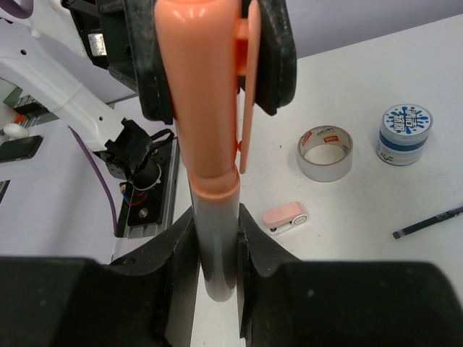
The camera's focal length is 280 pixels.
What is the maximum extent of the blue-lid jar located at <407, 122>? I need it in centimetres. Leave out the unit.
9.0

Width across the blue-lid jar located at <407, 122>, please. I need it in centimetres. Leave out the unit.
6.2

Determine the distance from the orange marker located at <207, 43> to the small tape roll located at <327, 134>. I need it in centimetres. Leave out the unit.
46.4

